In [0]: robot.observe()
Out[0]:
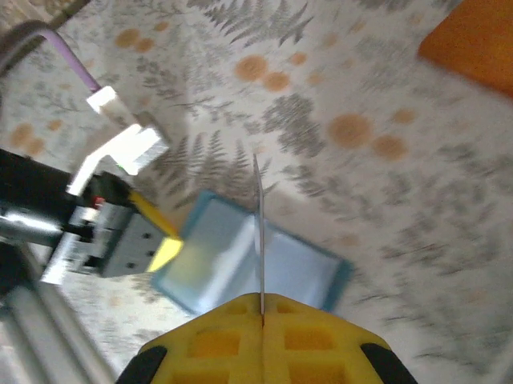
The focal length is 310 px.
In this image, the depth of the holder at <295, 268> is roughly 10.4 inches.
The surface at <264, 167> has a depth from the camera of 12.4 inches.
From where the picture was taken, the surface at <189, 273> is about 11.1 inches away.
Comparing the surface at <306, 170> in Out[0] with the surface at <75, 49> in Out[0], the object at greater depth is the surface at <75, 49> in Out[0].
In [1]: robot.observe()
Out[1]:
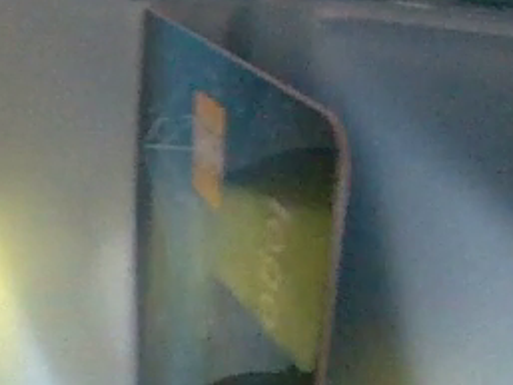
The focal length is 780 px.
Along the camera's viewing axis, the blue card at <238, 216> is 3.4 inches out.
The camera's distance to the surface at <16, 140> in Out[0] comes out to 16.6 inches.
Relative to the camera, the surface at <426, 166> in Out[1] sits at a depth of 3.4 inches.
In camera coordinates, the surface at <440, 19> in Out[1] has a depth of 3.3 inches.
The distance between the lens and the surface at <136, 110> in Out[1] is 4.4 inches.
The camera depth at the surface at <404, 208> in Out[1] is 3.5 inches.
